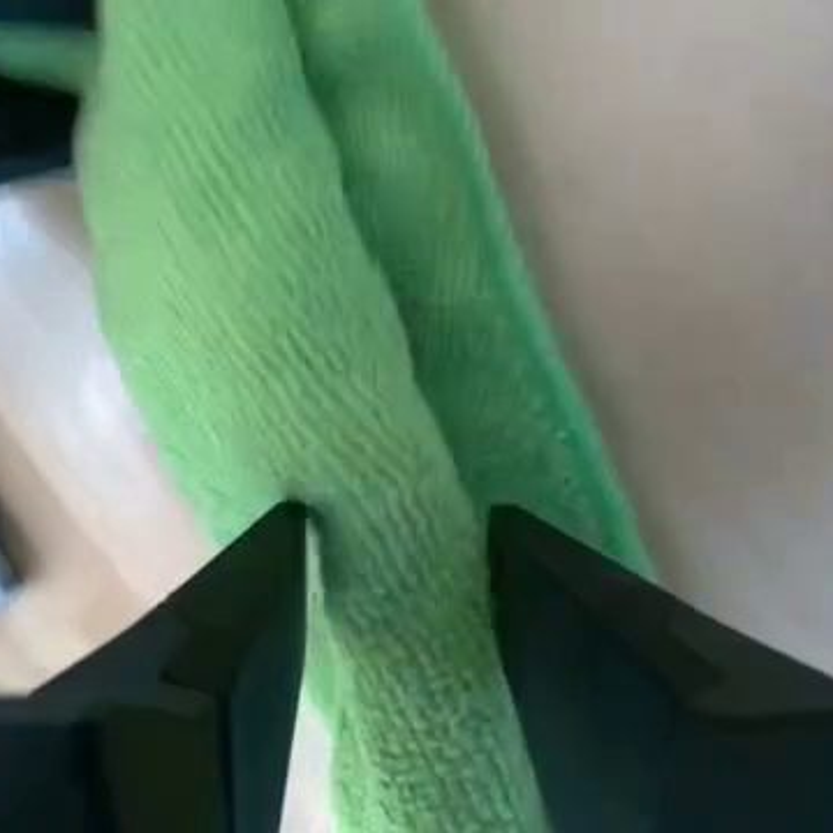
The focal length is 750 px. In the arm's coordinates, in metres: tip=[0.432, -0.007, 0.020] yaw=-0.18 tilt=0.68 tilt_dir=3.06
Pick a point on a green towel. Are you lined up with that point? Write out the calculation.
Green towel: pixel (329, 336)
Spot straight below the gripper: (414, 547)
Gap right in the picture ≈ -0.014 m
Gap up in the picture ≈ 0.029 m
Picture right, in the arm's axes = (cos(yaw), sin(yaw)) = (cos(-0.18), sin(-0.18)) = (0.984, -0.179)
Picture up, in the arm's axes = (-sin(yaw), cos(yaw)) = (0.179, 0.984)
Move = gap right · picture right + gap up · picture up = -0.014 · (0.984, -0.179) + 0.029 · (0.179, 0.984) = (-0.009, 0.031) m
Target = tip + move = (0.432, -0.007) + (-0.009, 0.031) = (0.423, 0.024) m
Length of the move = √((-0.009)² + 0.031²) = 0.032 m
Lined up (within 0.02 m)? 0.032 ≥ 0.02, so no
